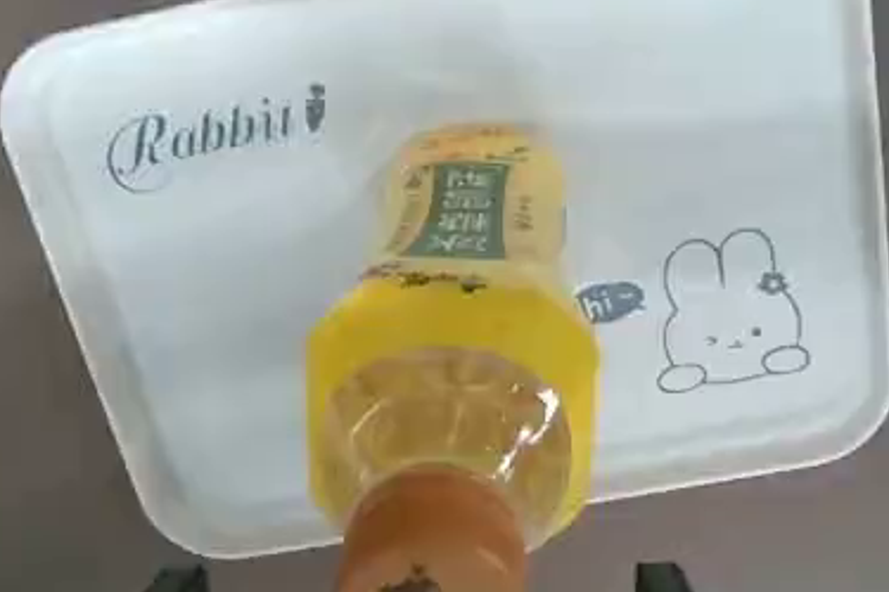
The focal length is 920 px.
Question: Am I supposed to move up or down in my camera frame to point at the Rock Sugar Pear bottle at (458, 323)?
Answer: Up.

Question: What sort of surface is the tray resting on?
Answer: The tray is on a plain grey-brown surface.

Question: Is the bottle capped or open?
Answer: The bottle is closed, with its orange cap on.

Question: Tell me the sideways distance I'd have to cover to line up with the Rock Sugar Pear bottle at (458, 323). Measure in millimetres.
Answer: Right 4 mm.

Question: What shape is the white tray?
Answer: The tray is a rectangle with rounded corners.

